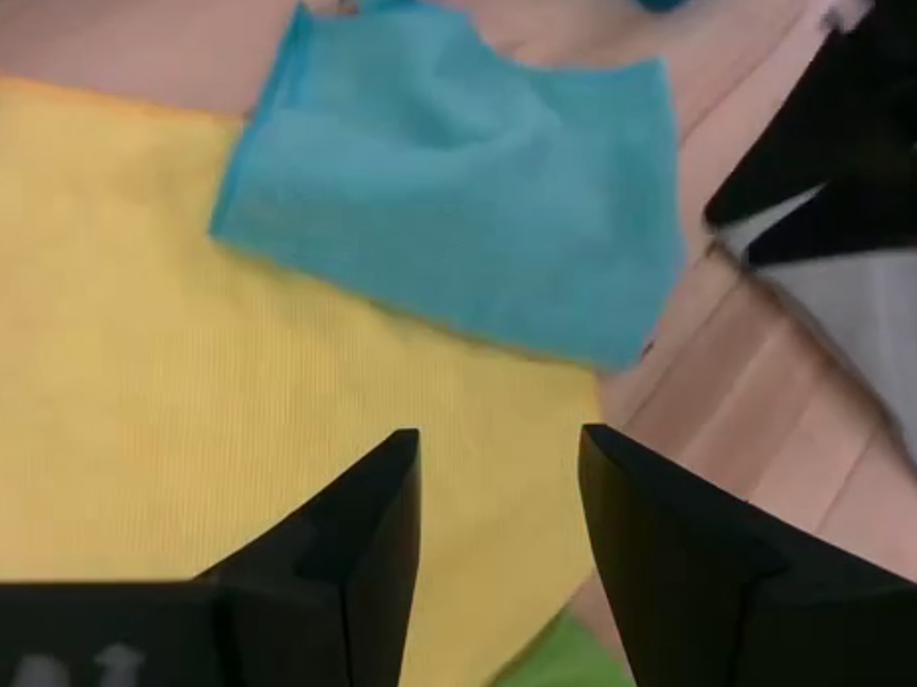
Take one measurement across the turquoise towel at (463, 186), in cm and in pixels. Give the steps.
Physical span ≈ 12.7 cm
Endpoints: (425, 317), (501, 57)
Apparent span = √((501 − 425)² + (317 − 57)²) = 271 px
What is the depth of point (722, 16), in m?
0.400
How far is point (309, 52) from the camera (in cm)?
28.7
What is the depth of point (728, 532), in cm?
6.7
